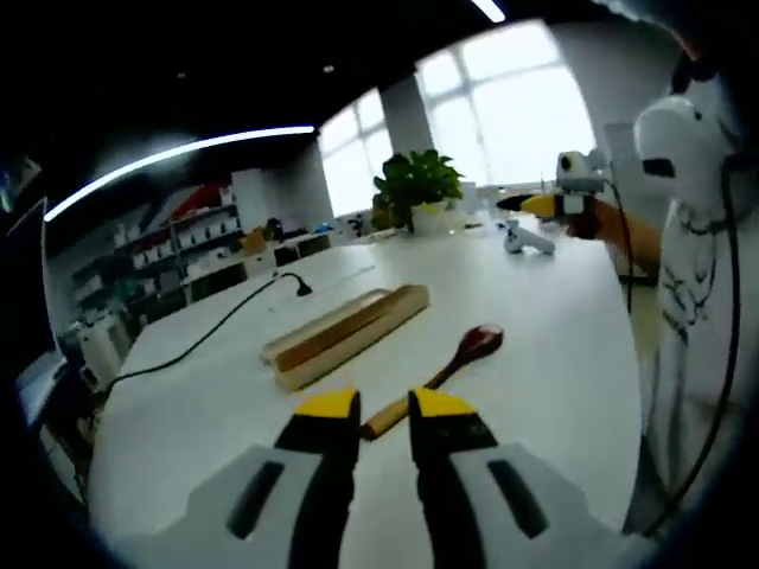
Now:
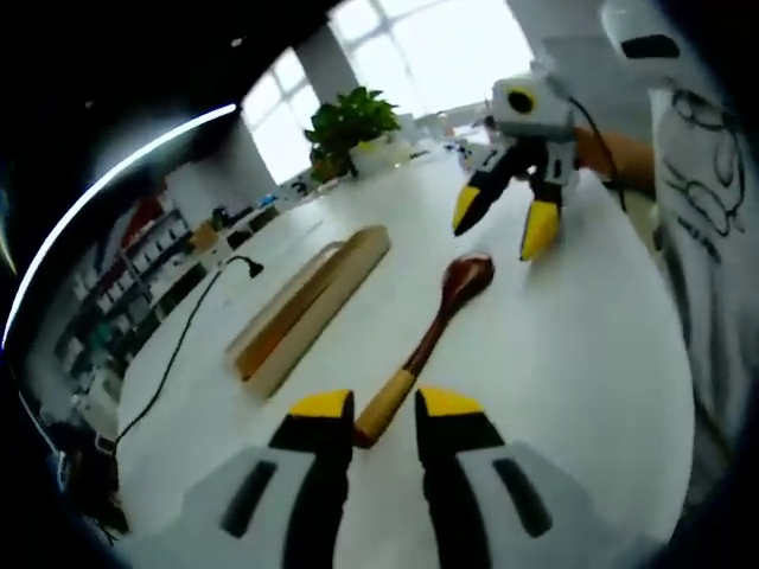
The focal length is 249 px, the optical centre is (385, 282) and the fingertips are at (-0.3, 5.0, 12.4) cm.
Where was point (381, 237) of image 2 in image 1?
[422, 295]
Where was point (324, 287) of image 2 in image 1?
[365, 323]
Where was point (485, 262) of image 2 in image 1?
[497, 334]
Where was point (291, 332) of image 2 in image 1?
[328, 350]
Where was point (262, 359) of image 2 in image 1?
[299, 363]
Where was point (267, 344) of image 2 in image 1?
[307, 353]
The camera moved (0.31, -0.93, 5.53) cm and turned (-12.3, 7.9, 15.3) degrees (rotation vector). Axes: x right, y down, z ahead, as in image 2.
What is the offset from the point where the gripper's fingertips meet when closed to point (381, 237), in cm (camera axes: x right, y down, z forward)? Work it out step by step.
In image 1: (422, 295)
Lens distortion: small
Without the rotation = (422, 295) rotated by (12.3, -7.9, -15.3) degrees = (383, 236)
Parallax in x = 383 - 381 = 2 px, too small to triangulate
Depth ≈ 29.1 cm
Right of the camera = (x - centre x) × depth / focal length = (381 - 385) × 29.1 / 249 = -0.5 cm
Down from the camera = (y - centre y) × depth / focal length = (237 - 282) × 29.1 / 249 = -5.3 cm
Offset = (right, down, depth) - fingertips = (-0.5, -5.3, 29.1) - (-0.3, 5.0, 12.4) = (-0.2, -10.3, 16.7) cm
If I closed now, would that point be between the fingertips? no
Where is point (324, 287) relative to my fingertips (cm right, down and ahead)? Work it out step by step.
In image 1: (365, 323)
Lens distortion: too large to triangulate
Depth ≈ 26.2 cm
Right of the camera ≈ -6.6 cm
Down from the camera ≈ 0.6 cm
Offset = (right, down, depth) - fingertips = (-6.6, 0.6, 26.2) - (-0.3, 5.0, 12.4) = (-6.3, -4.4, 13.8) cm
If I closed now, would that point be between the fingertips? no
